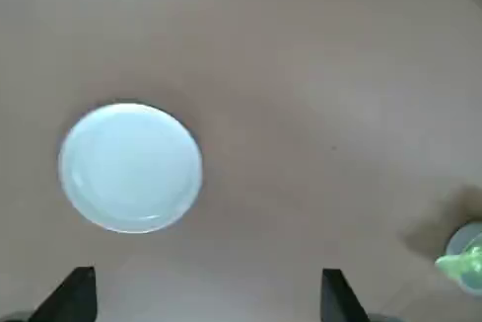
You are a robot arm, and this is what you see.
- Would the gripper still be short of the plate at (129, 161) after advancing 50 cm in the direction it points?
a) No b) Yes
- a)
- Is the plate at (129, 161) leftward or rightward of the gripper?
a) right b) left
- b)
